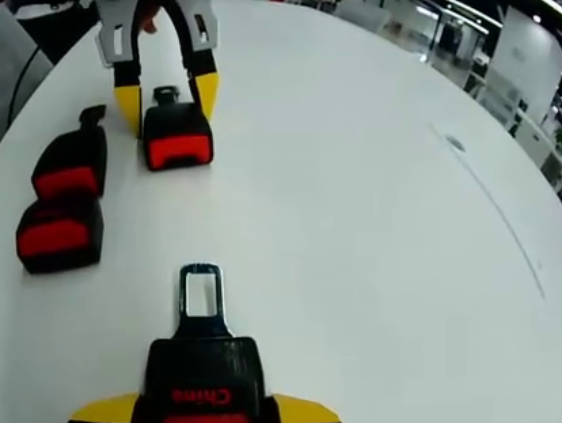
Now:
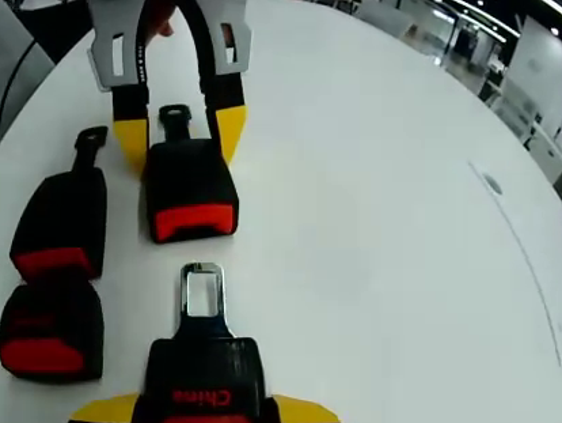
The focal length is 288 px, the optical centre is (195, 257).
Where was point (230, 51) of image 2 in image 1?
[202, 34]
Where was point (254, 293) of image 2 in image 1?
[228, 205]
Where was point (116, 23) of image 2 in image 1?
[117, 18]
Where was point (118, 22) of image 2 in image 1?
[119, 17]
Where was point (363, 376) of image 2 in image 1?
[330, 270]
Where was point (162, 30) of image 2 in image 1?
[147, 27]
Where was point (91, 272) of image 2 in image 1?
[95, 191]
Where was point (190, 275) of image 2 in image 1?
moved
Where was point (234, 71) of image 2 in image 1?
[206, 48]
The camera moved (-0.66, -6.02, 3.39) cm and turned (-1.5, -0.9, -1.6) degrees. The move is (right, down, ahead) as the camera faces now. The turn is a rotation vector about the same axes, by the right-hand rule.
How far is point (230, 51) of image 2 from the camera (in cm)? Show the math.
In image 1: (202, 34)
Lens distortion: too large to triangulate
Depth by eye ~ 15.6 cm
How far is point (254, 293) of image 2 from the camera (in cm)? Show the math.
In image 1: (228, 205)
Lens distortion: small
Without the rotation = (228, 205) rotated by (1.5, 0.9, 1.6) degrees = (234, 198)
Shift in y = 198 - 293 = -95 px
Pixels from centre = 198 - 257 = -59 px
Depth = (focal length * move down - pixels from centre * move ahead) / shift = (288 * (-6.02) - (-59) * 3.39) / (-95) = (-1733.76 - (-200.01)) / (-95) = -1533.75 / (-95) = 16.1 cm
